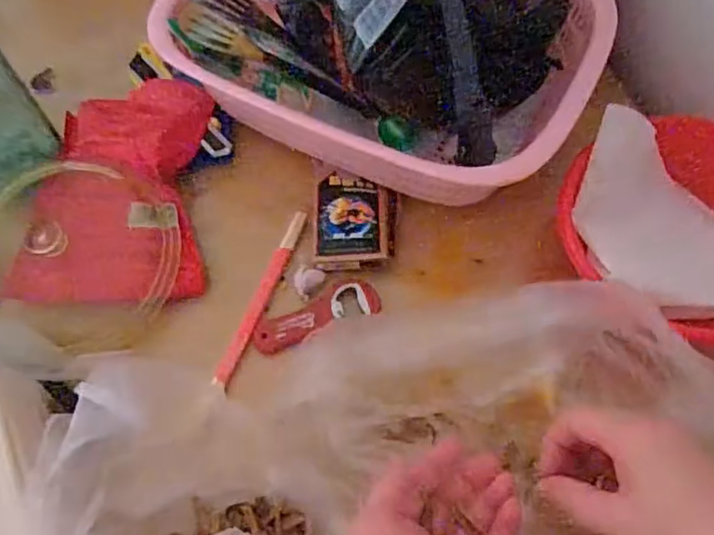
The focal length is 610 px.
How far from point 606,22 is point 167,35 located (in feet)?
1.11

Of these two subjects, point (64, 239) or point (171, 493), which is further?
point (64, 239)

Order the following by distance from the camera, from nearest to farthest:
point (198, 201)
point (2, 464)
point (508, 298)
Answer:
point (2, 464), point (508, 298), point (198, 201)

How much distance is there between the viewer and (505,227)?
451 mm

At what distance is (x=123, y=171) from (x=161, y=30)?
113 mm

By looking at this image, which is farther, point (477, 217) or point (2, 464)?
point (477, 217)

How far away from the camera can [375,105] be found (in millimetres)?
503

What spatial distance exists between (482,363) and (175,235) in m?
0.25

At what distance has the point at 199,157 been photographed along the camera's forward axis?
50.9cm

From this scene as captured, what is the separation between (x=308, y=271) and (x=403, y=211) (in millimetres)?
90

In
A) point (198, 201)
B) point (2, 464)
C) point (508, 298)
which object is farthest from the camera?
point (198, 201)

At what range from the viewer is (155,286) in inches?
18.42

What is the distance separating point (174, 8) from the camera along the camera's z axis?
1.536 ft

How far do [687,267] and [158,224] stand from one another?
1.298 ft

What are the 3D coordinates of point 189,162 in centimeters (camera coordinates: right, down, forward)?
(-13.9, -8.7, 50.3)

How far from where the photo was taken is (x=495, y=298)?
441mm

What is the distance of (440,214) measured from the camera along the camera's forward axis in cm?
47.4

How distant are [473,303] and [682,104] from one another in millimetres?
249

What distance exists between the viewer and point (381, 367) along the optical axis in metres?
0.44

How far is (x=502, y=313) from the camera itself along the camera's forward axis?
1.421ft

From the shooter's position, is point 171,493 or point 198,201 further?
point 198,201

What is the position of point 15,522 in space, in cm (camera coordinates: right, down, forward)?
(-18.2, 13.6, 32.3)

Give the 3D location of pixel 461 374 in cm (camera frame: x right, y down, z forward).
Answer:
(7.3, 7.5, 42.7)
